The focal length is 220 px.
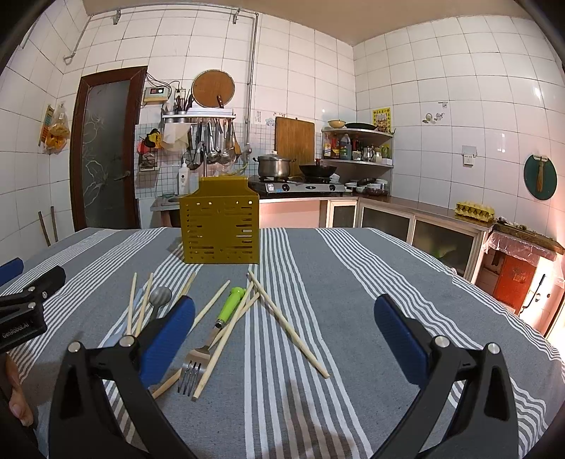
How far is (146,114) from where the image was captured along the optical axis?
1287 mm

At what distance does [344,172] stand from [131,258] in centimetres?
227.6

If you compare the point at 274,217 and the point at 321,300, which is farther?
the point at 274,217

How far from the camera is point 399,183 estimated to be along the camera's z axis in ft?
6.29

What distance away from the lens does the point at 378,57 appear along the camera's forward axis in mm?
1735

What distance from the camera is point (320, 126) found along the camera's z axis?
6.799ft

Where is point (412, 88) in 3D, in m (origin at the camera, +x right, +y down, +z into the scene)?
(1.293, -1.425, 1.521)

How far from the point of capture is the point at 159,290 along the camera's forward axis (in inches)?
10.66

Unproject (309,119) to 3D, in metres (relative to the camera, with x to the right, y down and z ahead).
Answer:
(0.264, -1.134, 1.991)

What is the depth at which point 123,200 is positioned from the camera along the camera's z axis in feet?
4.58

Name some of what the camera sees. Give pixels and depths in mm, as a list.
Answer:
- yellow perforated utensil holder [220,226]: 394 mm
- stove [300,187]: 1529 mm
- green-handled fork [230,304]: 266 mm
- grey spoon [160,296]: 262 mm

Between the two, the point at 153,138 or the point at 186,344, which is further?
the point at 153,138

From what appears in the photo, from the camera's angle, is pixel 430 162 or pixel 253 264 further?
pixel 430 162

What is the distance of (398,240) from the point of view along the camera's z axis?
0.53m

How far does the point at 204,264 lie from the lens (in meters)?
0.40

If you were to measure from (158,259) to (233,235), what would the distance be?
0.578 feet

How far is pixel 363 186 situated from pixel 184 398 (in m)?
2.28

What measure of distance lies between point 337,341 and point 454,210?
1802 millimetres
